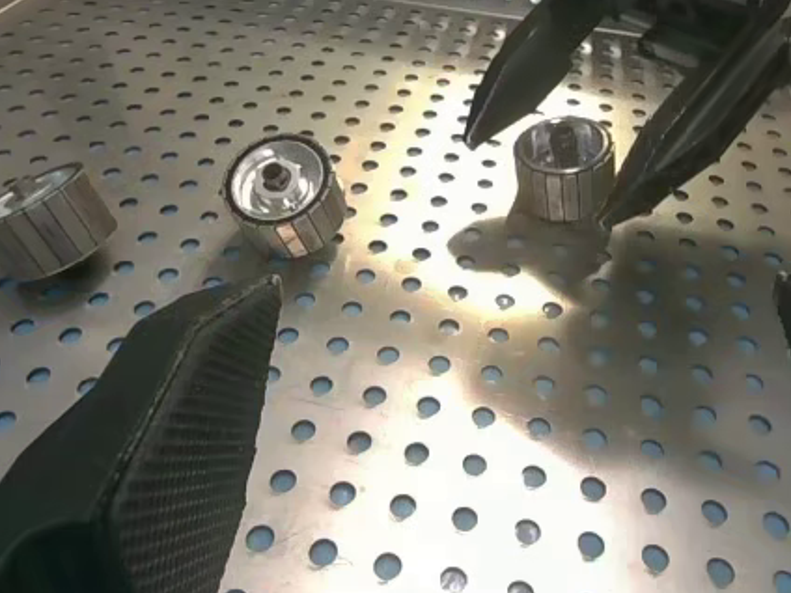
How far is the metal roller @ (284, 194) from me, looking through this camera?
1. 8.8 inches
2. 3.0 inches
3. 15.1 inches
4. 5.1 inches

1.

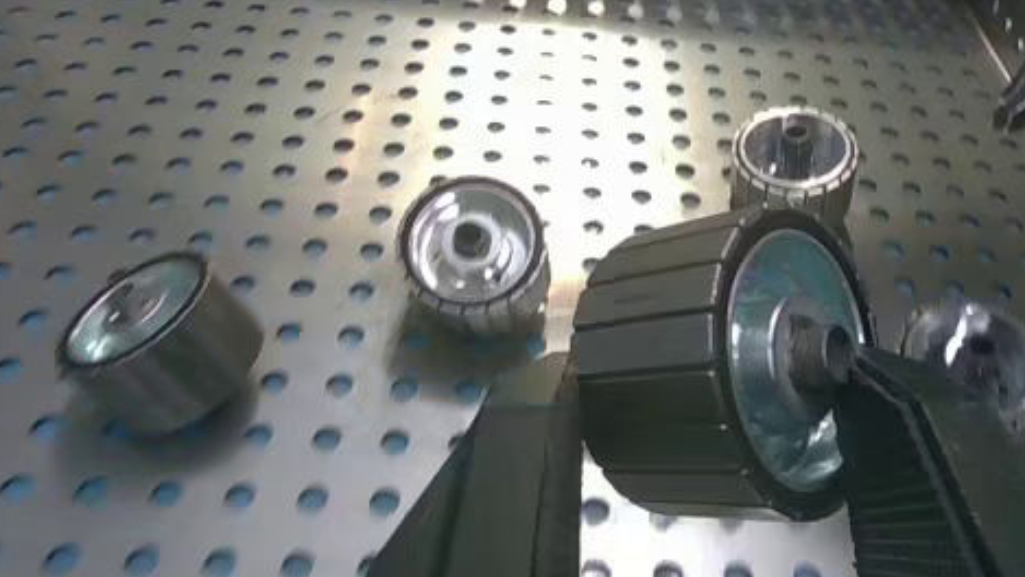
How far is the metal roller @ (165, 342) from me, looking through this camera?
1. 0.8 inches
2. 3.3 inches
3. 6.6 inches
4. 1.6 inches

3.

